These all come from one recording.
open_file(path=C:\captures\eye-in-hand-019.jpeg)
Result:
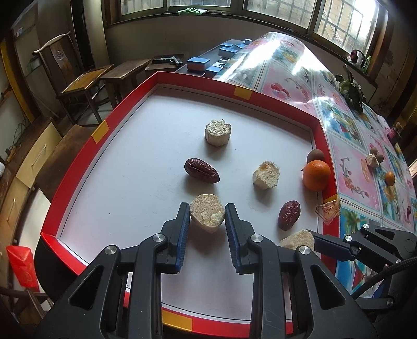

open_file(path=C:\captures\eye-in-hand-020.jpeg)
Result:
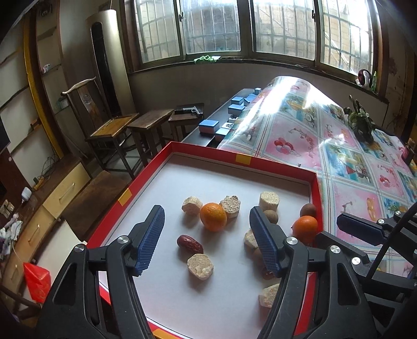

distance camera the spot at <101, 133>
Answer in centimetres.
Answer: 115.7 cm
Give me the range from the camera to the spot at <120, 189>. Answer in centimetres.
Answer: 67.1 cm
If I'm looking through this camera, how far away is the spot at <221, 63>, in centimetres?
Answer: 113.0 cm
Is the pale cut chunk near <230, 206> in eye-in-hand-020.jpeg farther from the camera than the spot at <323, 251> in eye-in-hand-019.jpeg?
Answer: yep
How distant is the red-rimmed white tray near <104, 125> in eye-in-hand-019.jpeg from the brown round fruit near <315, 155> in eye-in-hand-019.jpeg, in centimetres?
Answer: 24.4 cm
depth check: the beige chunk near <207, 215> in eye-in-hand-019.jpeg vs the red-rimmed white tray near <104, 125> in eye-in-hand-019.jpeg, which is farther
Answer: the red-rimmed white tray
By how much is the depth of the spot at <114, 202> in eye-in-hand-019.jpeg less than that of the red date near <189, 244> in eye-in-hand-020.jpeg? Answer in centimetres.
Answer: 3.3 cm
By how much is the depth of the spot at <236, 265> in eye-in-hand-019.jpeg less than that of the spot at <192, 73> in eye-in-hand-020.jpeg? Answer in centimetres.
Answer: 121.1 cm
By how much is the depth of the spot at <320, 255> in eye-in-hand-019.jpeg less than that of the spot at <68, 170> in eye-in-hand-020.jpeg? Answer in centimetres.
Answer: 95.6 cm
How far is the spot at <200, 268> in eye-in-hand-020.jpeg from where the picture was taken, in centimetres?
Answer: 14.0 cm
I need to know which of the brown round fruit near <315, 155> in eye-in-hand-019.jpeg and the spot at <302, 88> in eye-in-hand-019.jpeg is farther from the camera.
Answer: the spot at <302, 88> in eye-in-hand-019.jpeg
